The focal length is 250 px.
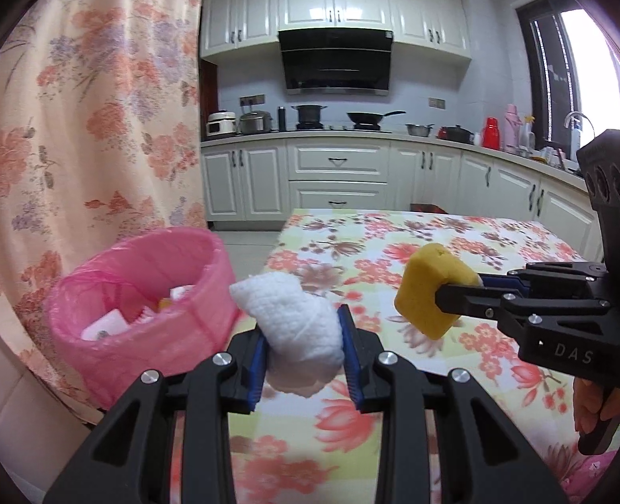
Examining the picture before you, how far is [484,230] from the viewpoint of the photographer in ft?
1.580

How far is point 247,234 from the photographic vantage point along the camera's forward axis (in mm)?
1999

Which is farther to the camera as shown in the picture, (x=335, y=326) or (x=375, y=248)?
(x=375, y=248)

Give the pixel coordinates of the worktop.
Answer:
(446, 246)

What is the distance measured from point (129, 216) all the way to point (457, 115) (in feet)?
8.427

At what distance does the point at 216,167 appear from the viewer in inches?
69.88

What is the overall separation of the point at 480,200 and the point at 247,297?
1.676m

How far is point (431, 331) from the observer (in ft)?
0.494

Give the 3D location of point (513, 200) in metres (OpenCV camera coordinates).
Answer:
(1.062, -0.270, 0.933)

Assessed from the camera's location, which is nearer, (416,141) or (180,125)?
(180,125)

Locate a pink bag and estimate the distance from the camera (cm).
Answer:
(147,309), 31.3 cm

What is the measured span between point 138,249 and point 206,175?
173.2cm

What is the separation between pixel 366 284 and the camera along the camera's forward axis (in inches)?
12.79

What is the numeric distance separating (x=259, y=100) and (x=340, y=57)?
0.862 metres

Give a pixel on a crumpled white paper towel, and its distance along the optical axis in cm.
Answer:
[295,329], 9.1 cm

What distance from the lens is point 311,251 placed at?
1.349 feet

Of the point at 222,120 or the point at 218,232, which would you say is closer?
the point at 222,120

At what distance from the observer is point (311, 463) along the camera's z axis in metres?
0.130

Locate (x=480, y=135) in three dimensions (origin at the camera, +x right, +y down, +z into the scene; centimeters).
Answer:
(124.4, -84.7, 132.7)

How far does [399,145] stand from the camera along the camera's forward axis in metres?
1.549
